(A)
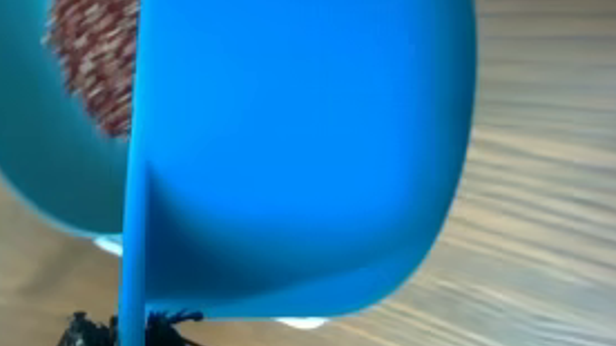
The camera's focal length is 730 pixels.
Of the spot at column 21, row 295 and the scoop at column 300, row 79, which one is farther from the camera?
Probably the spot at column 21, row 295.
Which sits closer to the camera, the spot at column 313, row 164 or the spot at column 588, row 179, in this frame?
It's the spot at column 313, row 164.
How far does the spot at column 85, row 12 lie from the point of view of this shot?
Estimated at 32.5 centimetres.
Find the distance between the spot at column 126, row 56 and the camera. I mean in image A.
Its depth is about 31.9 centimetres.
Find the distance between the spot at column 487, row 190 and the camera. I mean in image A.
32.0 centimetres.
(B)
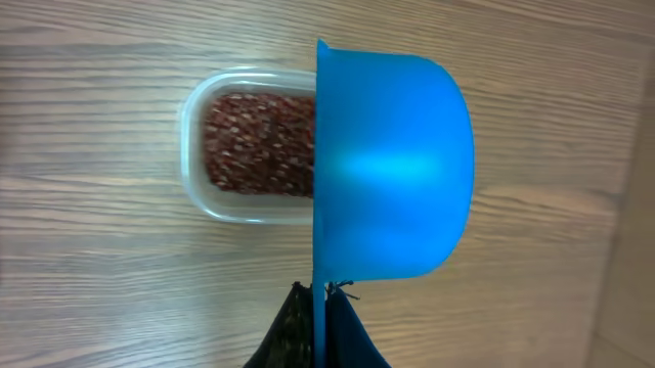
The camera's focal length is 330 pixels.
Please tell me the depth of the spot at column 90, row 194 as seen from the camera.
About 29.0 centimetres.
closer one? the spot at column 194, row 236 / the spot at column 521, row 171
The spot at column 194, row 236 is the nearer one.
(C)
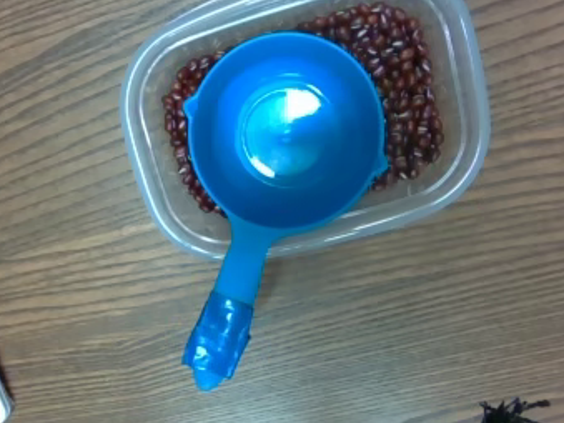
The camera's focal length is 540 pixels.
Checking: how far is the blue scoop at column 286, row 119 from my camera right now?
26.7 centimetres from the camera.
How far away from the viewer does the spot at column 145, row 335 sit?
The camera is 34.3 centimetres from the spot at column 145, row 335.
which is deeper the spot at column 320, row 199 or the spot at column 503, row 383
The spot at column 503, row 383 is the more distant one.
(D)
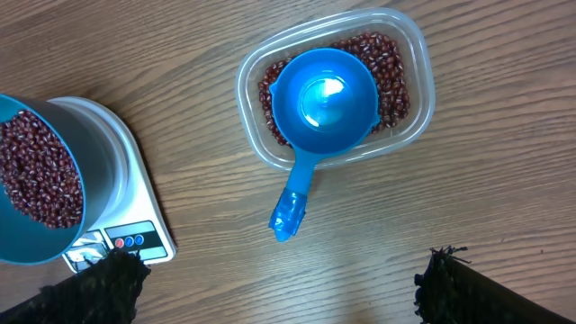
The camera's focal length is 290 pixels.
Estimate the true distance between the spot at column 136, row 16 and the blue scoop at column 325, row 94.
Around 22.9 centimetres, point to point.
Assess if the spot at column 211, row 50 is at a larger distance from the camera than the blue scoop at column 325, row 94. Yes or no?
yes
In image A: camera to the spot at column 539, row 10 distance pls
About 29.0 centimetres from the camera.
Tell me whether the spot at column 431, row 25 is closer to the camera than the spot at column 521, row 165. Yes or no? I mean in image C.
yes
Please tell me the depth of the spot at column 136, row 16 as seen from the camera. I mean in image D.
Close to 31.7 centimetres.
